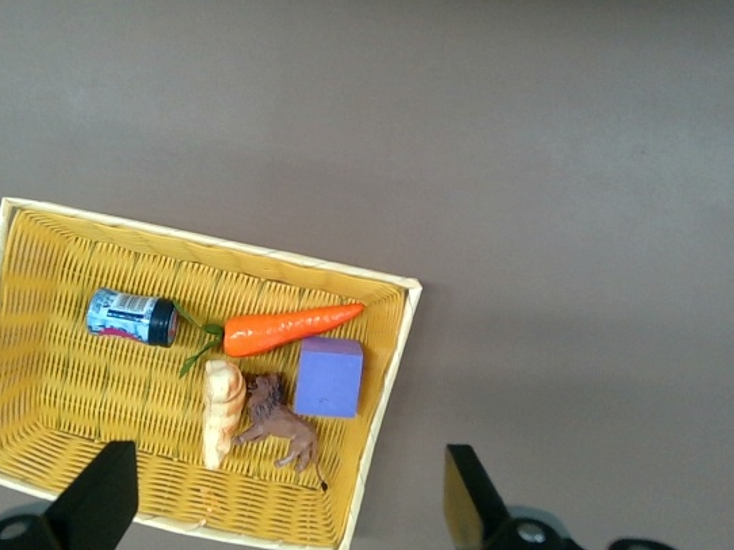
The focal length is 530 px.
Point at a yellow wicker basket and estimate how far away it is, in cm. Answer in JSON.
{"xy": [61, 390], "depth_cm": 55.9}
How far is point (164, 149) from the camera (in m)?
0.531
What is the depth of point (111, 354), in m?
0.553
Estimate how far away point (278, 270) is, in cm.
50.5
